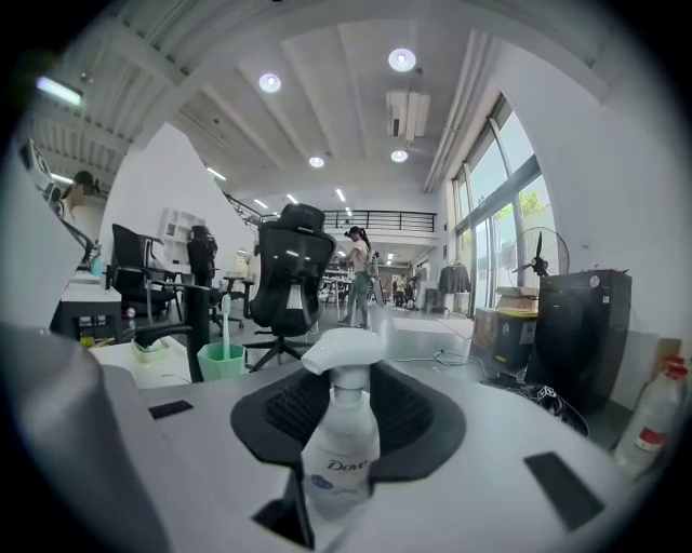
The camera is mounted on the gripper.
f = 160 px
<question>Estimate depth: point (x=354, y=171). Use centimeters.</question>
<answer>around 606.5 centimeters</answer>
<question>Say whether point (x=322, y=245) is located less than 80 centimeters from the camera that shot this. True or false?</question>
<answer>false</answer>
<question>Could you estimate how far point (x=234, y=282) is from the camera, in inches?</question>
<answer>around 66.4 inches</answer>
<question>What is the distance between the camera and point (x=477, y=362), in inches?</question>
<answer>around 55.2 inches</answer>
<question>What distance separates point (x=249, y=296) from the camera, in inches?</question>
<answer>around 44.5 inches</answer>
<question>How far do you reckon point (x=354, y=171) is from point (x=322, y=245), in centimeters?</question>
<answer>around 656.9 centimeters</answer>
